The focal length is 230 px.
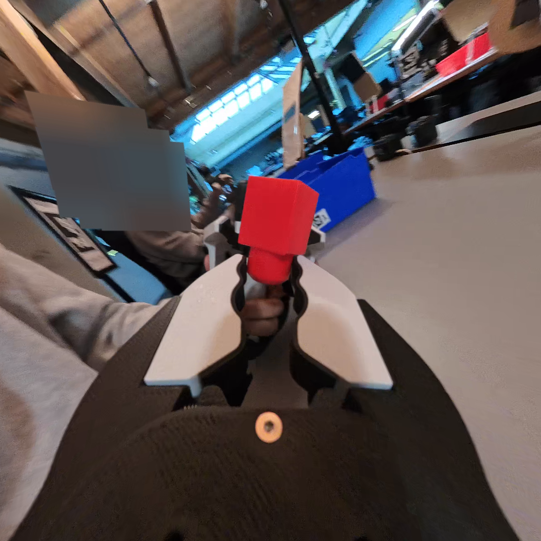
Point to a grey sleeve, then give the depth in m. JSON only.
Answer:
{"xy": [58, 307], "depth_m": 0.303}

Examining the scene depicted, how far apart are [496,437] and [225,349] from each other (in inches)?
5.81

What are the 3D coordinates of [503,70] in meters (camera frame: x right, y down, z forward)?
(1.384, -1.191, 1.349)

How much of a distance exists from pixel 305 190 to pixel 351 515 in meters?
0.11

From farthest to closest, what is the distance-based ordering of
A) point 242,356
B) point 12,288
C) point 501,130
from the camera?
point 501,130 > point 12,288 > point 242,356

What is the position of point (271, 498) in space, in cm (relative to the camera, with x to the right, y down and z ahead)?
(0.0, 4.1, 4.1)

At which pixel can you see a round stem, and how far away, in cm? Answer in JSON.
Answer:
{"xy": [269, 268], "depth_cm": 12.8}

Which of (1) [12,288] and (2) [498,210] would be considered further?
(1) [12,288]

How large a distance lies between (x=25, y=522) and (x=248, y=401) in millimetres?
202

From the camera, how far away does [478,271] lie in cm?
19.7

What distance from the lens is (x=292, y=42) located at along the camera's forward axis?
16.165 ft

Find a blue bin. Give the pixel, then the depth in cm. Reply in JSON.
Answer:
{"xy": [336, 187], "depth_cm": 43.4}

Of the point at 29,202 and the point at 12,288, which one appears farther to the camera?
the point at 29,202

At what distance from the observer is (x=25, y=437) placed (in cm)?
19.7

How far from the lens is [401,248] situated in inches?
11.11

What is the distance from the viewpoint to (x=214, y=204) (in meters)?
1.24

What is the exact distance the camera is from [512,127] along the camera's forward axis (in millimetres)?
381

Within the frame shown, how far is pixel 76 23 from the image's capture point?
105.74 inches

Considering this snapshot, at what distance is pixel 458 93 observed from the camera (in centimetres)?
157.8

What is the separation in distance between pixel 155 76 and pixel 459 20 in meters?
5.08
